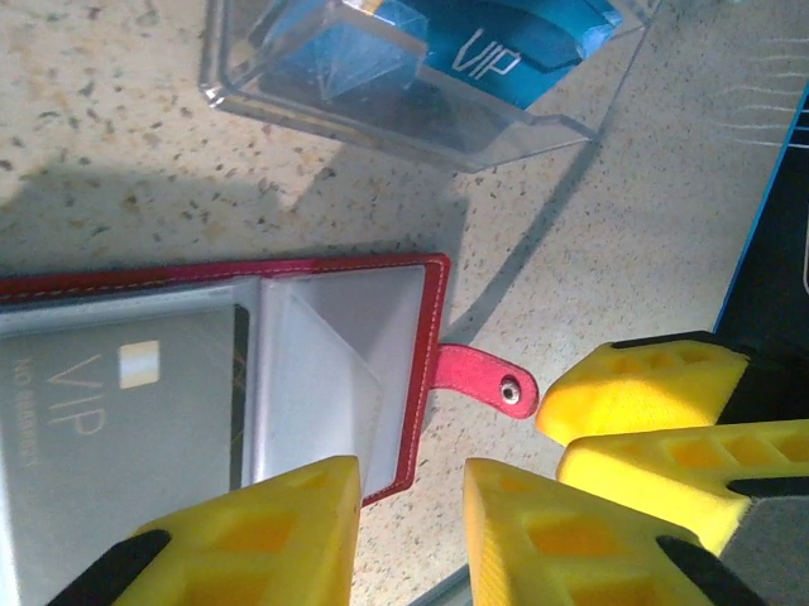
Q1. Answer right or left: where is the blue card at [506, 52] relative to the grey card at [95, 398] in the photo?
A1. right

Q2. With the blue card at [506, 52] as the fixed target, is the grey card at [95, 398] moved down or up in the image?
A2. up

Q3. Assess: does a 6 cm forward motion of the gripper leave the fingertips short of the blue card at [506, 52]?
A3. yes

Q4. If the gripper were moved 4 cm forward, would its fingertips stop short of the grey card at [95, 398]?
A4. no

